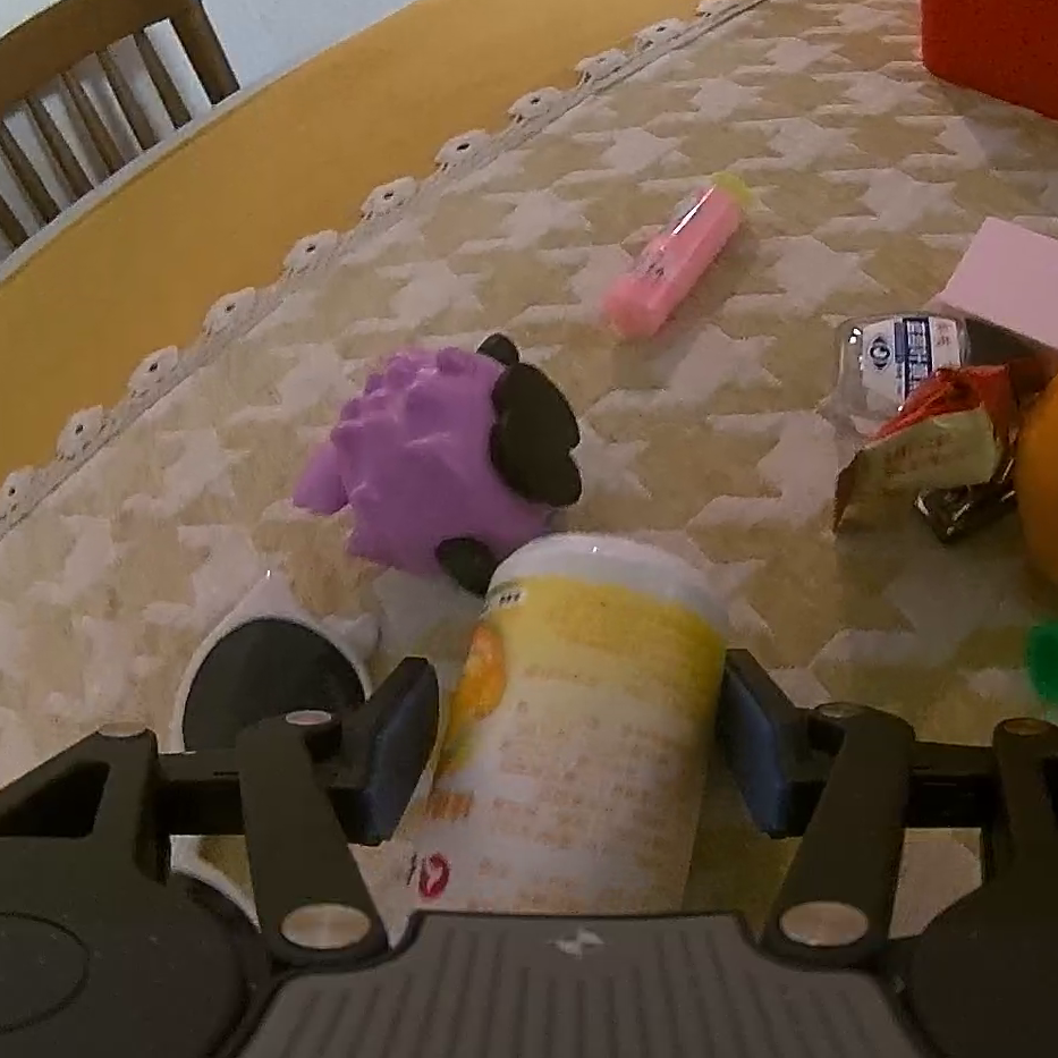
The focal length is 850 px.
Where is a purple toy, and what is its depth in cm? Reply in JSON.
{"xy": [428, 467], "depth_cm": 16.3}
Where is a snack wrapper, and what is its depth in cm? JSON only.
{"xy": [927, 456], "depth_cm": 15.4}
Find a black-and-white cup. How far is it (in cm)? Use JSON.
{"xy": [280, 683], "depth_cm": 16.5}
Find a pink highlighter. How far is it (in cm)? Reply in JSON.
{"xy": [677, 257], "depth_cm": 22.0}
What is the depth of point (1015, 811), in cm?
7.1
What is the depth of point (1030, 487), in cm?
14.0
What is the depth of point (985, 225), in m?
0.21
